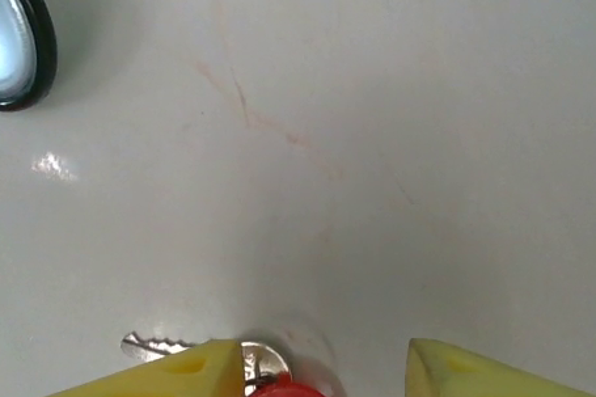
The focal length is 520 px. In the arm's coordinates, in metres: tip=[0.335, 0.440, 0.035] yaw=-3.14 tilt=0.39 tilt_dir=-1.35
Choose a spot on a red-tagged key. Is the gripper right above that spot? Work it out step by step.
Red-tagged key: at (265, 366)
Going straight down, the gripper lands at: (332, 329)
Offset right in the image ~ -0.015 m
Offset up in the image ~ -0.009 m
Image right, in the arm's axes = (cos(yaw), sin(yaw)) = (cos(-3.14), sin(-3.14)) = (-1.000, -0.002)
Image up, in the arm's axes = (-sin(yaw), cos(yaw)) = (0.002, -1.000)
Move = offset right * image right + offset up * image up = -0.015 * (-1.000, -0.002) + (-0.009) * (0.002, -1.000) = (0.015, 0.009) m
New position = tip + move = (0.335, 0.440) + (0.015, 0.009) = (0.350, 0.449) m
Length of the move = sqrt(0.015**2 + 0.009**2) = 0.017 m
Lined up (within 0.02 m)? 0.017 < 0.02, so yes
